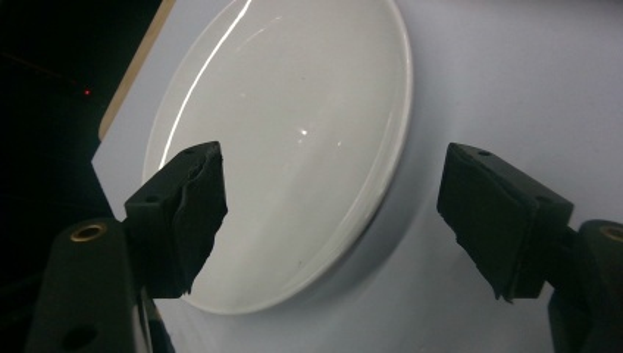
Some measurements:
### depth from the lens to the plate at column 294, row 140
approx. 7.0 inches

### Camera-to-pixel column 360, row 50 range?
approx. 6.6 inches

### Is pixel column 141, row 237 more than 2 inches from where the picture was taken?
yes

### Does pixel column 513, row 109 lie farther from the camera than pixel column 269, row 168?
no

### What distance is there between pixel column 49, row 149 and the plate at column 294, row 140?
approx. 51.5 inches

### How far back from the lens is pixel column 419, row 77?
approx. 5.6 inches

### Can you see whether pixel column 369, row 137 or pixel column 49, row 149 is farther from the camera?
pixel column 49, row 149

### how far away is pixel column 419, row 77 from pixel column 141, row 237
approx. 5.0 inches

